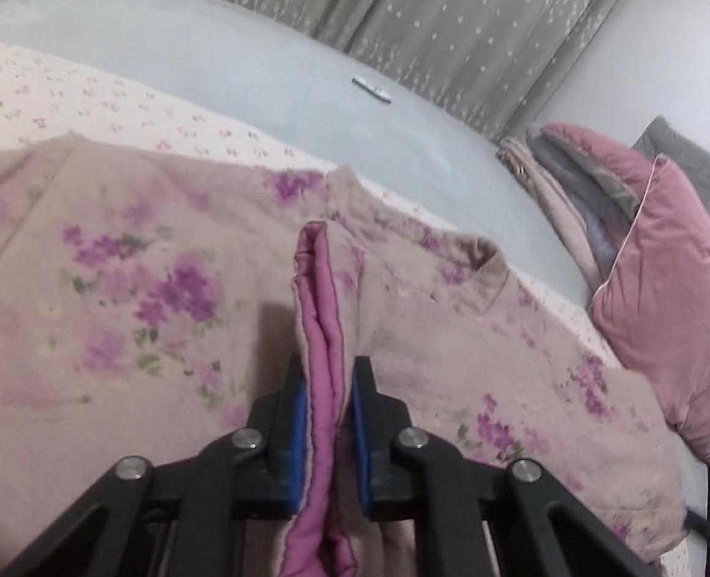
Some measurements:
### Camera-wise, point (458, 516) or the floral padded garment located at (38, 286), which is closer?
Point (458, 516) sits closer.

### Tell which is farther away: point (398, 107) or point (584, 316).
I think point (398, 107).

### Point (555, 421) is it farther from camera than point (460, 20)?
no

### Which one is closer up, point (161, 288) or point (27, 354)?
Going with point (27, 354).

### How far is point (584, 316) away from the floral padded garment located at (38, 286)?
They're about 672 millimetres apart.

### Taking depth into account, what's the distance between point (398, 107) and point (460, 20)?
Approximately 1552 millimetres.

